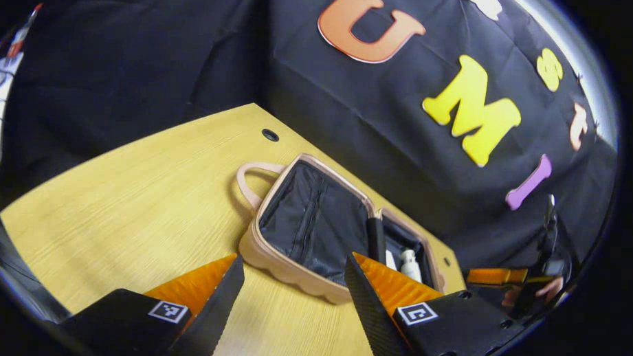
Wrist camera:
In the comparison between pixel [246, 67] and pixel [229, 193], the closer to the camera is pixel [229, 193].
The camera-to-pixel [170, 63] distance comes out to 43.2 cm.
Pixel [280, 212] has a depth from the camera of 28.4 cm.
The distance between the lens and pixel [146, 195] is 20.6 cm.
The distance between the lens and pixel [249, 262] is 23.5 cm.
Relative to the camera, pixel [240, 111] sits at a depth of 53.1 cm.
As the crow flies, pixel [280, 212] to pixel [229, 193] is 9.0 cm.
